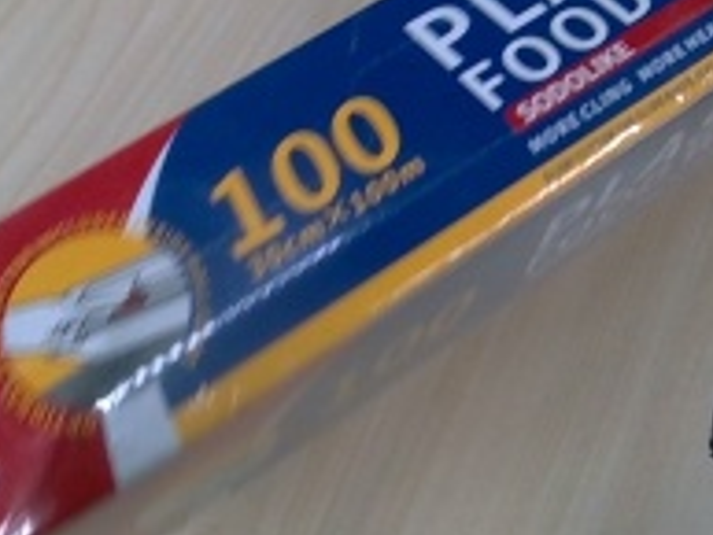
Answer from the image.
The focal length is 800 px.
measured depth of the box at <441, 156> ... 14 centimetres
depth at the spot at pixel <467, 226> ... 14 centimetres
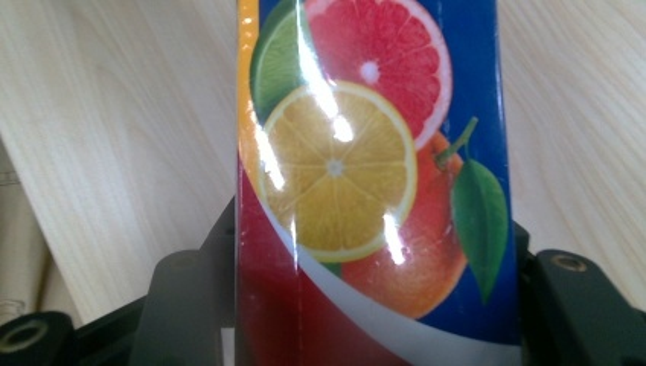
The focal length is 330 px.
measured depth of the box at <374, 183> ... 7 centimetres
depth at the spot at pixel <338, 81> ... 7 centimetres
